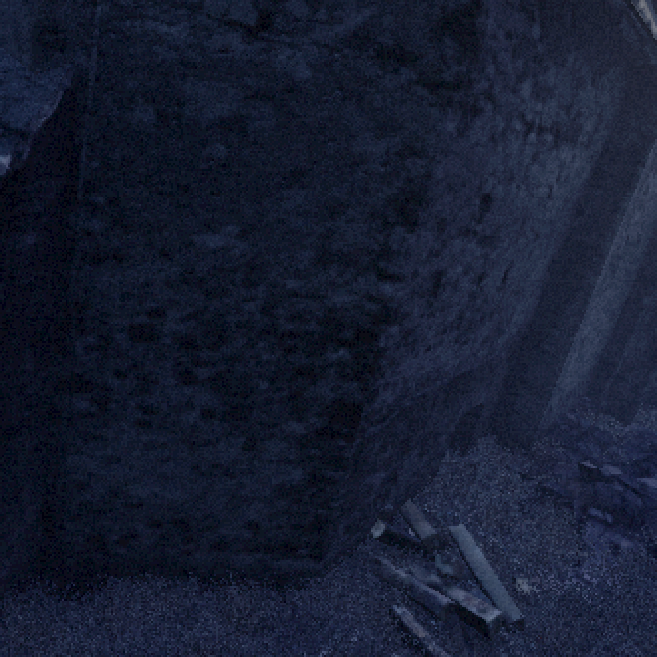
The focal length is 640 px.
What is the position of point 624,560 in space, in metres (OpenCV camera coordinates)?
(4.17, 3.31, 8.86)

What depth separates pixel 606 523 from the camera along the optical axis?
32.0 ft

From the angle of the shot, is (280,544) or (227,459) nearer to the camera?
(227,459)

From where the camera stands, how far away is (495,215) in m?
7.50

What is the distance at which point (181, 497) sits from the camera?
6.39m

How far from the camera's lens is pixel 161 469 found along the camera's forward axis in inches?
245

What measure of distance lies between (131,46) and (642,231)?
10.6 m

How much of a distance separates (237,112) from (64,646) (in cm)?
491

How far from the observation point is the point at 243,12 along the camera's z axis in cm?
497

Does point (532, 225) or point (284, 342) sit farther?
point (532, 225)

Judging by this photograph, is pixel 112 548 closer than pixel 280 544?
Yes

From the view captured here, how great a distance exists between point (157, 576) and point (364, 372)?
3165mm

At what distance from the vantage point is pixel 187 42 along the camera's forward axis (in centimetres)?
495

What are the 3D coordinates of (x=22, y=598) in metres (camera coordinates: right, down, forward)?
(-2.95, 2.62, 5.91)

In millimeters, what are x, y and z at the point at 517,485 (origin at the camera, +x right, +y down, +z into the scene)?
(3175, 2677, 10623)

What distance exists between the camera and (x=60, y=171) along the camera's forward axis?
5.00 meters

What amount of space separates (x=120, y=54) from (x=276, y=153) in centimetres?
138

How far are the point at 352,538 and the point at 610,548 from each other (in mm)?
4240

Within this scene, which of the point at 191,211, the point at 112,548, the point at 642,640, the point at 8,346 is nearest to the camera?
the point at 8,346

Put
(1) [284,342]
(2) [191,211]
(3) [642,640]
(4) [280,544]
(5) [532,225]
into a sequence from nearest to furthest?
(2) [191,211] → (1) [284,342] → (4) [280,544] → (3) [642,640] → (5) [532,225]

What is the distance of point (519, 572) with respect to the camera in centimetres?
847

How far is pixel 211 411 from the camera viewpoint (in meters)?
6.12

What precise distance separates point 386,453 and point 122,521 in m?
3.09
